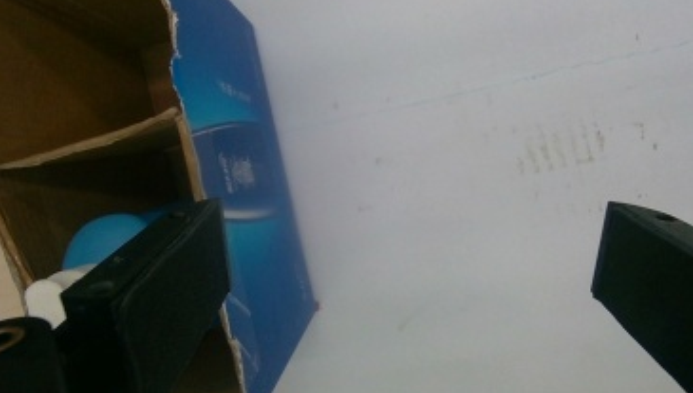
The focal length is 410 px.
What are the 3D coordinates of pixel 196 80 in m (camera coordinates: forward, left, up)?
(0.194, 0.070, 0.054)

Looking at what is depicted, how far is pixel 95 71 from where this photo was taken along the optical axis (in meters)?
0.27

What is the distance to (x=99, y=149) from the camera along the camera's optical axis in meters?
0.20

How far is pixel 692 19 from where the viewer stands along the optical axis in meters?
0.30

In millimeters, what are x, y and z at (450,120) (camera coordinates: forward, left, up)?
(320, -82, 60)

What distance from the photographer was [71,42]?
255 millimetres

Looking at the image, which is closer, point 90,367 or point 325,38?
point 90,367

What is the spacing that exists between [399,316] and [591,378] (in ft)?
0.54

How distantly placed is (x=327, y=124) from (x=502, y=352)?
0.23 meters

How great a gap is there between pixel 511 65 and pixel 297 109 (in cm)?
17.2

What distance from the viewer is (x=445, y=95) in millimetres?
319

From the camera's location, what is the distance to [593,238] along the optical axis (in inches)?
12.47

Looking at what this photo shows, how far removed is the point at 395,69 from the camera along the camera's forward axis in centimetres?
32.1

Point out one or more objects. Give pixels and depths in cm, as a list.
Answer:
- bottle (99,240): 18.7 cm
- box (242,168): 23.5 cm

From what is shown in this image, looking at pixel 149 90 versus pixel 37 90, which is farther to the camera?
pixel 149 90

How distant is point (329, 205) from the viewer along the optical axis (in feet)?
1.10

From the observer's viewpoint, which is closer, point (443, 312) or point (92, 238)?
point (92, 238)

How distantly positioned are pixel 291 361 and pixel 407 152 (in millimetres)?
197
